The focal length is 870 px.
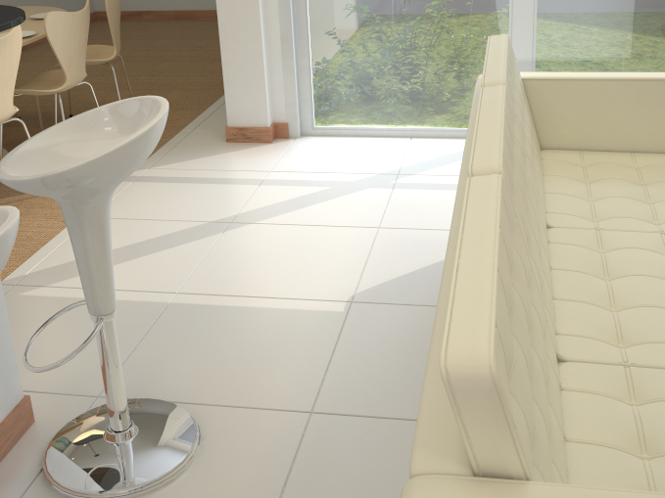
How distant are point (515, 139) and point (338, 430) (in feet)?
3.27

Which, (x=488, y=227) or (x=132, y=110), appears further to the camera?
(x=132, y=110)

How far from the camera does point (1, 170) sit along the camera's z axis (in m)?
2.13

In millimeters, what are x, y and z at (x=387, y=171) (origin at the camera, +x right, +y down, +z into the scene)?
(293, -413, 4601)

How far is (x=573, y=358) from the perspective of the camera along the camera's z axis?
2069 mm

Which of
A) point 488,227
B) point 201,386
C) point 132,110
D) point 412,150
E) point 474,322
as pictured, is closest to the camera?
point 474,322

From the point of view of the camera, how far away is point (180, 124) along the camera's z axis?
5611 millimetres

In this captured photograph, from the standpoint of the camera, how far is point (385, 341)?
3044 millimetres

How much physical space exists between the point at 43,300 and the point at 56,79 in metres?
1.98

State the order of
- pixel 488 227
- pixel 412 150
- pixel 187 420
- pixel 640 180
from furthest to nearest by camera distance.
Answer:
1. pixel 412 150
2. pixel 640 180
3. pixel 187 420
4. pixel 488 227

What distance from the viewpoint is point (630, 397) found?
6.42ft

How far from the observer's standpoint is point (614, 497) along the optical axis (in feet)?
4.00

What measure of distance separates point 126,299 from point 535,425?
7.47 feet

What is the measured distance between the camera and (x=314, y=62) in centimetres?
505

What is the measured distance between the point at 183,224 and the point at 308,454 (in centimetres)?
182

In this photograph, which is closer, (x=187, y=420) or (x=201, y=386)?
(x=187, y=420)

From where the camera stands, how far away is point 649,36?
4621mm

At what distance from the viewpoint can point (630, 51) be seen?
4.68m

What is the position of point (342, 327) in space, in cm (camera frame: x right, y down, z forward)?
(4, 28, 316)

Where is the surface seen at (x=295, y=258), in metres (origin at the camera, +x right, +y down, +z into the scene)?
(-0.16, 0.04, 3.69)

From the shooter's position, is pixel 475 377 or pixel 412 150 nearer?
pixel 475 377

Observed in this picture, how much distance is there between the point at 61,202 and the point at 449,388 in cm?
131

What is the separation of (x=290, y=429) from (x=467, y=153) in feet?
3.20
